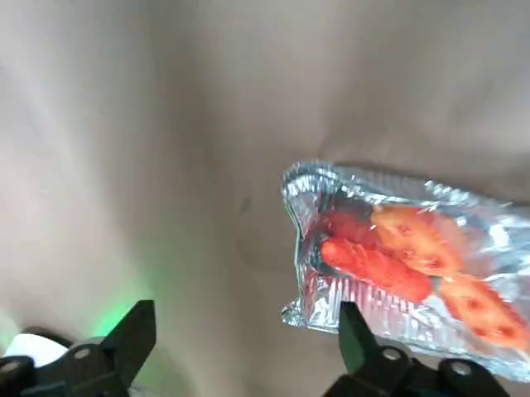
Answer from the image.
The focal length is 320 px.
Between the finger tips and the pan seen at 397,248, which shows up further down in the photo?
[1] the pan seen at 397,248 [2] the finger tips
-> [2]
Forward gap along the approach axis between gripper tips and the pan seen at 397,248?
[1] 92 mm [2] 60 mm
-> [1]
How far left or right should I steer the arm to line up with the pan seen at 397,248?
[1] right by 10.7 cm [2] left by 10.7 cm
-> [1]
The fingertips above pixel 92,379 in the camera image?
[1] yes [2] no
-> [1]
